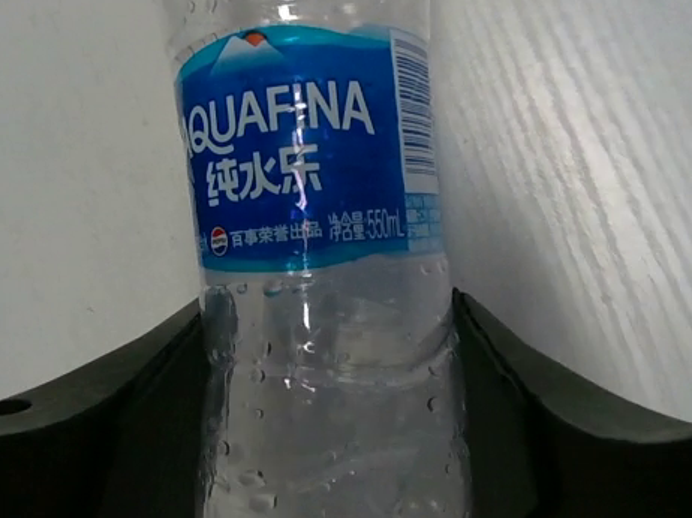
point column 423, row 210 observed depth (mm): 124
the desk at column 638, row 96 observed depth (mm): 158
point column 101, row 128 observed depth (mm): 205
point column 569, row 5 observed depth (mm): 161
point column 156, row 454 observed depth (mm): 93
